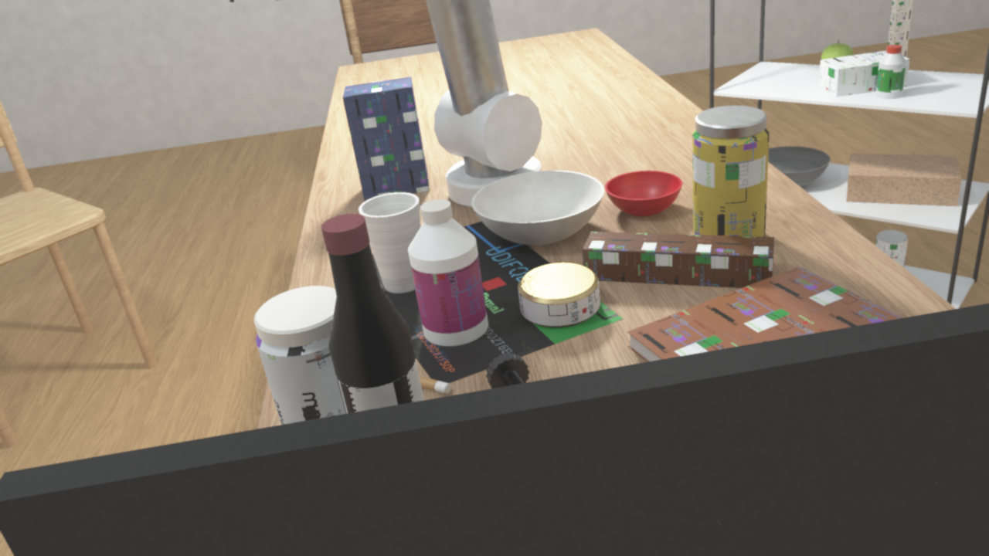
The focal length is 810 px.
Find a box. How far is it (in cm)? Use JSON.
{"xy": [386, 137], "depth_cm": 117.1}
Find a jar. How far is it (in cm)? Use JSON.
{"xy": [730, 171], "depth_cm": 88.0}
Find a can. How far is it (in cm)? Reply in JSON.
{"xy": [559, 295], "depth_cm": 82.0}
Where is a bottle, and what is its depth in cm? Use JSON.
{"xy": [447, 278], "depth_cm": 78.9}
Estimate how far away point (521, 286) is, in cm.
84.8
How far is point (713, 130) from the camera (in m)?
0.87
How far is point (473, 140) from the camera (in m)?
1.09
